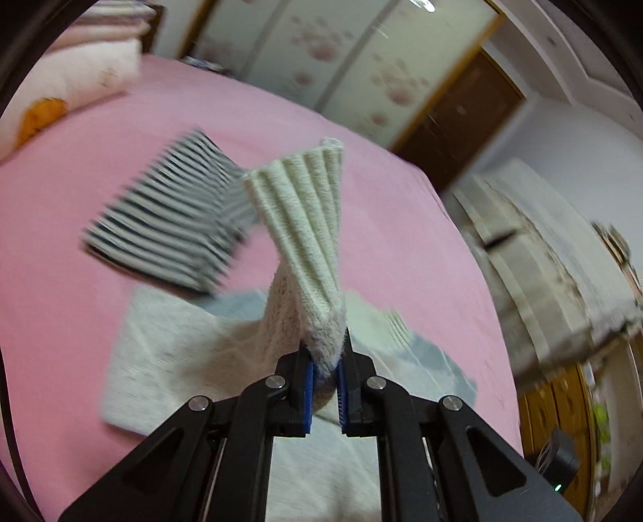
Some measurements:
**Question:** Let me know whether point 225,275 is farther from the camera than 6 inches.
**Answer:** Yes

**Question:** What is the distance between the camera and point 439,328, in inches? Reply in plain English.
**Answer:** Seen from the camera, point 439,328 lies at a depth of 19.4 inches.

**Question:** Relative to the camera, is point 421,390 nearer than point 405,179?
**Answer:** Yes

**Question:** Need the closer of point 254,307 and point 418,84 to the camera. Reply in plain English.
**Answer:** Of point 254,307 and point 418,84, nearest the camera position is point 254,307.

**Question:** Are the camera and point 452,313 separated by more than 10 inches?
**Answer:** Yes

**Question:** How long would a straight line from point 439,328 to point 452,313 be, in inches? Reply in plain English.
**Answer:** Point 439,328 and point 452,313 sit about 3.7 inches from each other.

